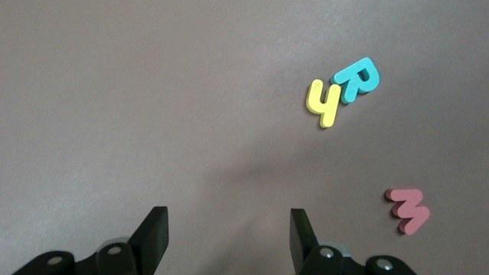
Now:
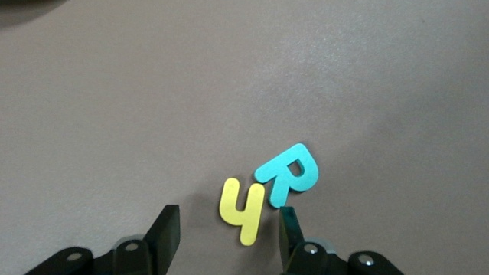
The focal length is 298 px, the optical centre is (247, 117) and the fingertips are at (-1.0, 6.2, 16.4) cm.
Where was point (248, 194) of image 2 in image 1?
[329, 91]
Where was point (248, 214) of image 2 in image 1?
[328, 105]
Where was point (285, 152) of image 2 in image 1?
[355, 63]
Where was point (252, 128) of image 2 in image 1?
[331, 45]
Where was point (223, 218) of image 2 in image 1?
[310, 107]
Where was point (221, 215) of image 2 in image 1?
[309, 105]
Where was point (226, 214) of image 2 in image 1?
[312, 104]
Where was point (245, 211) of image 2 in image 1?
[326, 103]
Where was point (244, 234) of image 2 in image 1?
[325, 119]
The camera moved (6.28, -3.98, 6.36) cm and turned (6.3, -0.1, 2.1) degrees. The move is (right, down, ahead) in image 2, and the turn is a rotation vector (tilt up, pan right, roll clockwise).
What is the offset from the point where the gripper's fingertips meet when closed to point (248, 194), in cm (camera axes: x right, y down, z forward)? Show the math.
Same point in image 1: (329, 91)
Lens distortion: small
With the camera's turn undone = (329, 91) rotated by (-6.3, 0.1, -2.1) degrees = (329, 121)
Shift in x = 329 - 248 = 81 px
Pixels from centre = 329 - 247 = 82 px
Depth = (focal length * move right - pixels from centre * move ahead) / shift = (298 * 6.28 - 82 * 6.36) / 81 = (1871.44 - 521.52) / 81 = 1349.92 / 81 = 16.7 cm
Right of the camera = (x - centre x) * depth / focal length = (248 - 247) * 16.7 / 298 = 0.1 cm
Down from the camera = (y - centre y) * depth / focal length = (194 - 117) * 16.7 / 298 = 4.3 cm
Offset = (right, down, depth) - fingertips = (0.1, 4.3, 16.7) - (-1.0, 6.2, 16.4) = (1.1, -1.9, 0.3) cm
Would the fingertips close on that exact spot? no
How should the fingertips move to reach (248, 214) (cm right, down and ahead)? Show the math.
Same point in image 1: (328, 105)
Lens distortion: small
With the camera's turn undone = (328, 105) rotated by (-6.3, 0.1, -2.1) degrees = (329, 135)
Shift in x = 329 - 248 = 81 px
Pixels from centre = 329 - 247 = 82 px
Depth = (focal length * move right - pixels from centre * move ahead) / shift = (298 * 6.28 - 82 * 6.36) / 81 = (1871.44 - 521.52) / 81 = 1349.92 / 81 = 16.7 cm
Right of the camera = (x - centre x) * depth / focal length = (248 - 247) * 16.7 / 298 = 0.1 cm
Down from the camera = (y - centre y) * depth / focal length = (214 - 117) * 16.7 / 298 = 5.4 cm
Offset = (right, down, depth) - fingertips = (0.1, 5.4, 16.7) - (-1.0, 6.2, 16.4) = (1.1, -0.8, 0.3) cm
Would the fingertips close on that exact spot? yes
